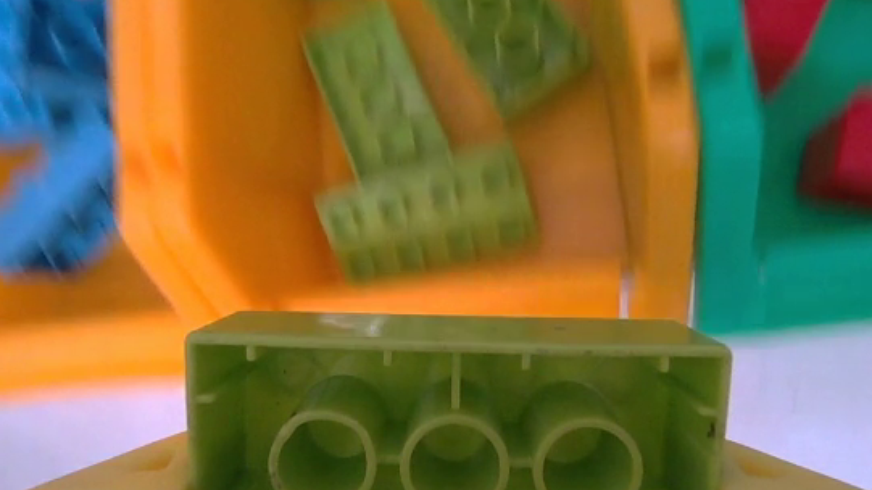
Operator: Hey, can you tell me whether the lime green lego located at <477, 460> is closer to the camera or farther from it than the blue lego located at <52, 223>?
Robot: closer
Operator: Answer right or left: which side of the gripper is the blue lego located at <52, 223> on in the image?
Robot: left
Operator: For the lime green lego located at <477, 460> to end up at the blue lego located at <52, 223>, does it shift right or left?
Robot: left
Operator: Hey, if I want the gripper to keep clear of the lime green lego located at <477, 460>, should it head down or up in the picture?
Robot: down
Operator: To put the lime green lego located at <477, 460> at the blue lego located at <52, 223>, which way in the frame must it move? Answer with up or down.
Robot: up
